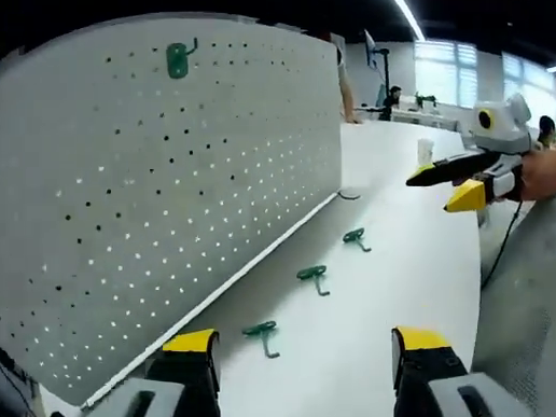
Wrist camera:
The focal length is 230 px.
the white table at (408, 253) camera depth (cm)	33.0
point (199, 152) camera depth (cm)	25.3
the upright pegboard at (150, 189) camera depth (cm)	21.5
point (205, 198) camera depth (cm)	27.5
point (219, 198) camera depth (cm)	29.2
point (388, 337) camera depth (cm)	21.2
